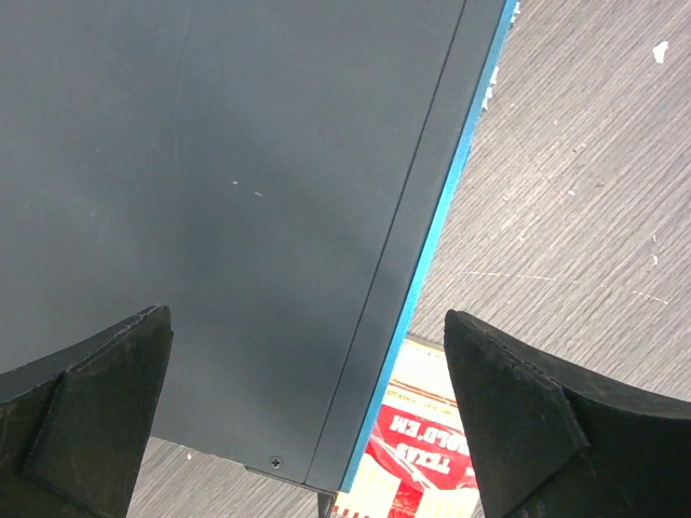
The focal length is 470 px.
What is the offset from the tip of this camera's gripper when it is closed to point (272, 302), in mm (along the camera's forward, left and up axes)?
(41, 17, 1)

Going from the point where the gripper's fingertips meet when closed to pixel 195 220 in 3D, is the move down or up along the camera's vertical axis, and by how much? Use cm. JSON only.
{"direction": "up", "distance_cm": 3.4}

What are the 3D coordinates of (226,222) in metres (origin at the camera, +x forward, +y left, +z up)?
(0.187, 0.049, 0.015)

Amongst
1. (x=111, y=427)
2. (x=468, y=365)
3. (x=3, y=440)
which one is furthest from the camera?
(x=468, y=365)

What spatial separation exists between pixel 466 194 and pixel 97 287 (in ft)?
0.581

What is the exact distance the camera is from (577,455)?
0.258 feet

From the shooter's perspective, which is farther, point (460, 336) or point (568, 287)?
point (568, 287)

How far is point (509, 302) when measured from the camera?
244mm

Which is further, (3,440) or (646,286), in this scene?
(646,286)

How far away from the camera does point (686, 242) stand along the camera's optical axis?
0.821ft

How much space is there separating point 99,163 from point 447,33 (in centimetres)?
15.0

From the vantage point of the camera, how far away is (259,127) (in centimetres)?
18.6

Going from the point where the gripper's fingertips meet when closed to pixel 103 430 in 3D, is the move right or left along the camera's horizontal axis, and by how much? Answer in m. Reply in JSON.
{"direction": "left", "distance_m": 0.040}

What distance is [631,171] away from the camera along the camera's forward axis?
0.808ft

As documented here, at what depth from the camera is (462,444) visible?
0.737ft

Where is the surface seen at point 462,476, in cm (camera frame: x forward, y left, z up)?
(22.6, -5.6, -10.4)

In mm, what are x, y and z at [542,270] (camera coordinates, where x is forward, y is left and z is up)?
(245, -100, -6)

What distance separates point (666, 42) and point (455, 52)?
0.131 m

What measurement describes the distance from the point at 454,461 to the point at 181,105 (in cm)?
20.1

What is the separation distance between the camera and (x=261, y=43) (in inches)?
7.28

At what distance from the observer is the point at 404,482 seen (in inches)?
8.79

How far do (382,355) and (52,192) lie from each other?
15.0 centimetres

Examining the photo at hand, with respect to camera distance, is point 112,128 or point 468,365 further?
point 112,128

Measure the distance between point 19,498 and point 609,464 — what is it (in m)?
0.090

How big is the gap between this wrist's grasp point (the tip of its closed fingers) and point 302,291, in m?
0.043

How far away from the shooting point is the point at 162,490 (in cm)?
23.3

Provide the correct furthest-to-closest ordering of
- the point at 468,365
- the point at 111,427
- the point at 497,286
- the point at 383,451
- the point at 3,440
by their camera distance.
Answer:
the point at 497,286, the point at 383,451, the point at 468,365, the point at 111,427, the point at 3,440
